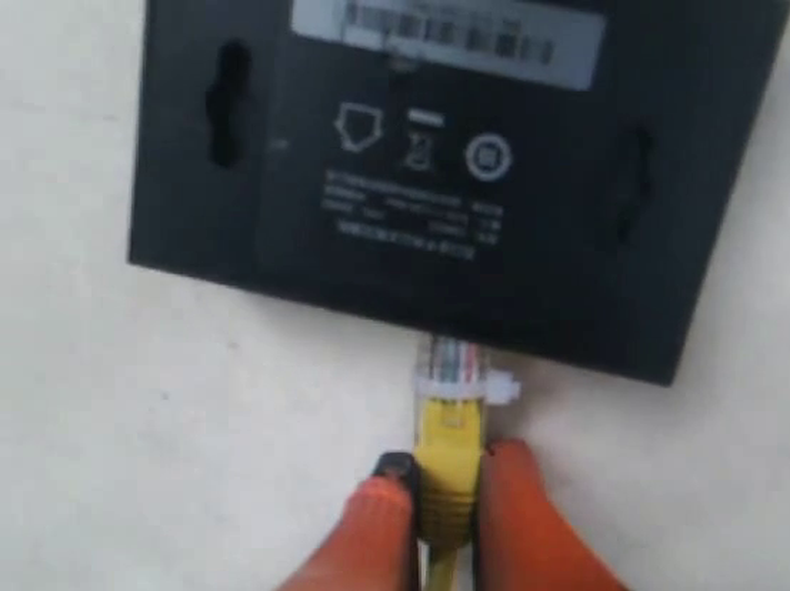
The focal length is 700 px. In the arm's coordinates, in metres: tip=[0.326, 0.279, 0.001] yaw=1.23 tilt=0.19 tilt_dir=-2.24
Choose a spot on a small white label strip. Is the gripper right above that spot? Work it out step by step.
Small white label strip: at (529, 42)
Spot straight below the gripper: (452, 500)
Error right in the image ≈ 0.009 m
Error up in the image ≈ 0.072 m
Image right, in the arm's axes = (cos(yaw), sin(yaw)) = (cos(1.23), sin(1.23)) = (0.334, 0.942)
Image up, in the arm's axes = (-sin(yaw), cos(yaw)) = (-0.942, 0.334)
Move = error right · image right + error up · image up = 0.009 · (0.334, 0.942) + 0.072 · (-0.942, 0.334) = (-0.065, 0.033) m
New position = tip + move = (0.326, 0.279) + (-0.065, 0.033) = (0.261, 0.312) m
Distance to move = √((-0.065)² + 0.033²) = 0.073 m
Lined up (within 0.02 m)? 0.073 ≥ 0.02, so no
